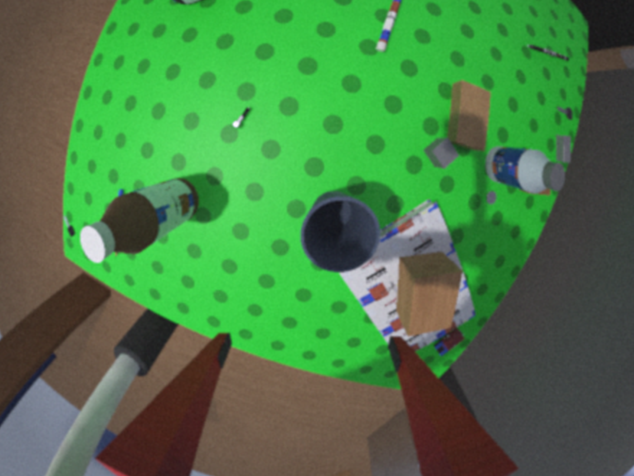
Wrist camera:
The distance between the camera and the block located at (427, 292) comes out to 0.251 meters.
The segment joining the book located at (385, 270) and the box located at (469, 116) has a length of 0.215 meters.
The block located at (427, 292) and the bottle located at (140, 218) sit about 0.288 meters from each other.
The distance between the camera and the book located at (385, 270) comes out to 0.304 meters.
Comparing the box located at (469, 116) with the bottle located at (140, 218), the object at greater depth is the box.
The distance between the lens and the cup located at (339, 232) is 0.288 meters.
